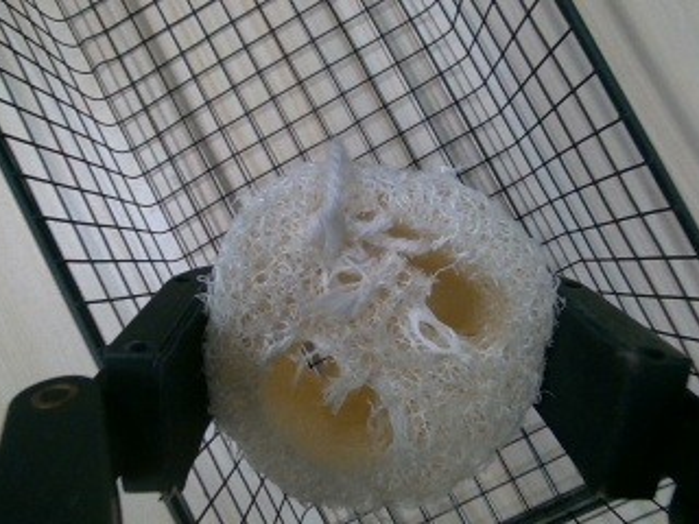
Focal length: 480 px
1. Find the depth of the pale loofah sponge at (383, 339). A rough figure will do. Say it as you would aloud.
seven centimetres
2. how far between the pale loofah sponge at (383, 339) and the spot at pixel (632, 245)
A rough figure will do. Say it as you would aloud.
sixteen centimetres
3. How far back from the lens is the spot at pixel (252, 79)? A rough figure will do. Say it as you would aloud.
twenty centimetres
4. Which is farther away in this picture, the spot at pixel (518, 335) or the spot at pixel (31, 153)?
the spot at pixel (31, 153)
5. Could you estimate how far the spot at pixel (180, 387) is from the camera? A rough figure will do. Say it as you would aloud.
seven centimetres
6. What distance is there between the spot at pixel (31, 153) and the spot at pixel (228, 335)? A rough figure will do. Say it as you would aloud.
nineteen centimetres
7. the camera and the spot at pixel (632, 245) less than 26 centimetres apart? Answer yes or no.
yes
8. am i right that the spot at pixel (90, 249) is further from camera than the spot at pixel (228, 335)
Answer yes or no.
yes
